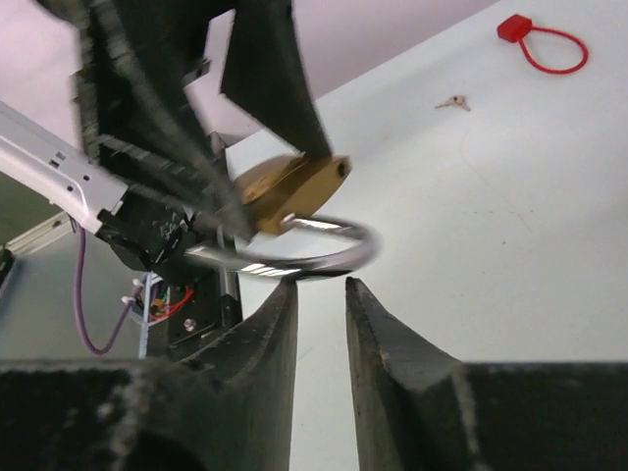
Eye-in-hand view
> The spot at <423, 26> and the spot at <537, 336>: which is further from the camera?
spot at <423, 26>
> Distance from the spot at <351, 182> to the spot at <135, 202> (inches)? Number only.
10.0
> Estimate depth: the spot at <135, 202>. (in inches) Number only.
17.9
